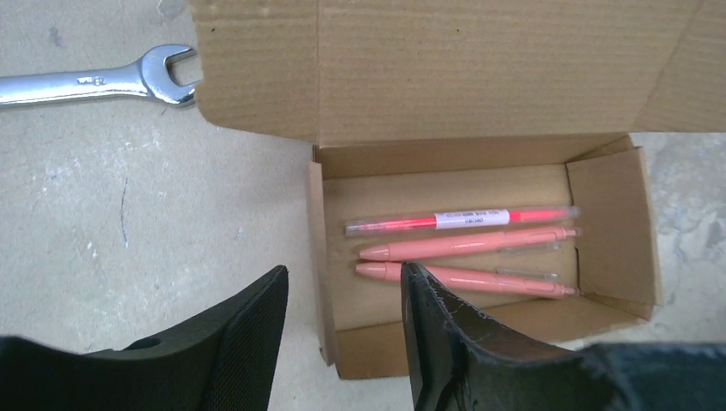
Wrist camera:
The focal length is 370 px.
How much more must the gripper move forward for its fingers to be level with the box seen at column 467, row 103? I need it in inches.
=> 2.6
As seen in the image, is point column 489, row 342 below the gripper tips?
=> yes
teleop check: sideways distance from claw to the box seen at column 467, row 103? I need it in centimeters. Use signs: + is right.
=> 5.3
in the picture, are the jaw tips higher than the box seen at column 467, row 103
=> no
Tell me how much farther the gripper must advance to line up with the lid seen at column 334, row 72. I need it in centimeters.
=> 5.8
